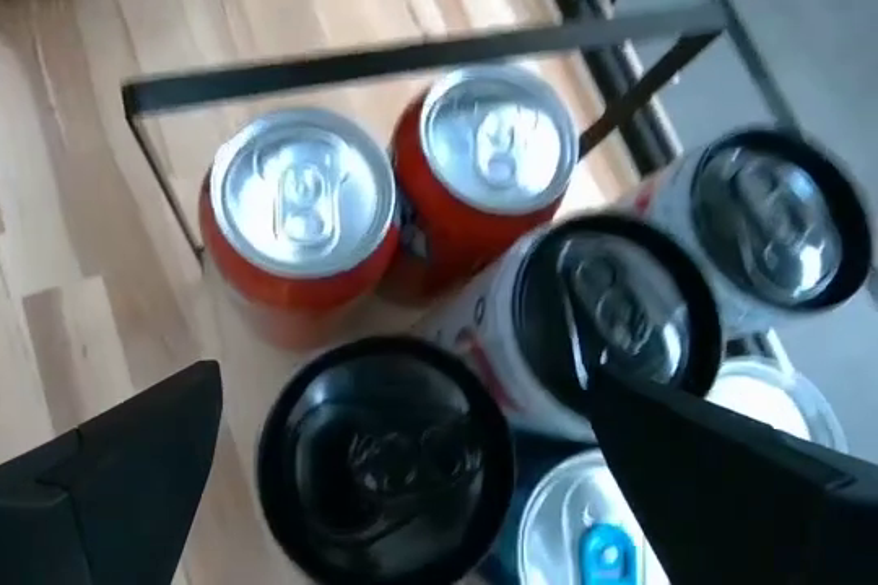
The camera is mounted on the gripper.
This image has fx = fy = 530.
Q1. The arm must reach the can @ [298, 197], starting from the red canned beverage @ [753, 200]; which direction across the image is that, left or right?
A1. Left

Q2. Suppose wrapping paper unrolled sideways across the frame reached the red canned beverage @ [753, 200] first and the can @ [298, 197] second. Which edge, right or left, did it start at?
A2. Right

